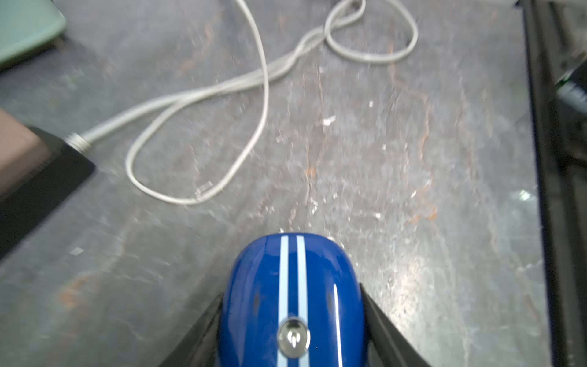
Of the point at (512,148) and the point at (458,273), which lies nearer to the camera? Answer: point at (458,273)
What is the depth separation between the point at (333,254) and the point at (153,305), the farther of the two? I need it in m. Round it. Answer: 0.04
What depth would a depth sensor at the camera report for the point at (136,178)? I need it in m. Round it. Answer: 0.17
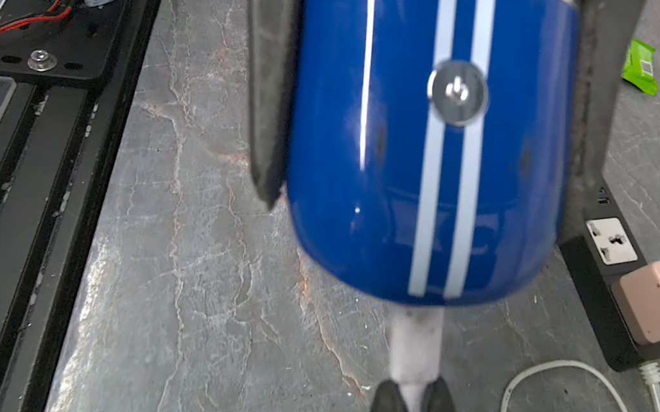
Of the point at (31,231) and the point at (593,139), which lies nearer to the camera? Answer: point at (593,139)
What is the depth separation between the point at (468,251) and the point at (235,248), the farther of the two? I need it in m. Round it. Answer: 0.23
What depth would a depth sensor at the camera report for the point at (372,373)? I need it in m. Round it. Answer: 0.27
